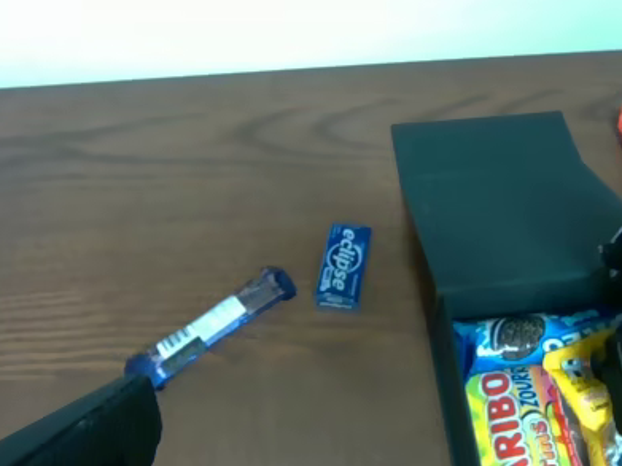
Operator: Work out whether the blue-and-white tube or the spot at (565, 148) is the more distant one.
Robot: the spot at (565, 148)
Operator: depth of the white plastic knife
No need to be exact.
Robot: no white plastic knife in this image
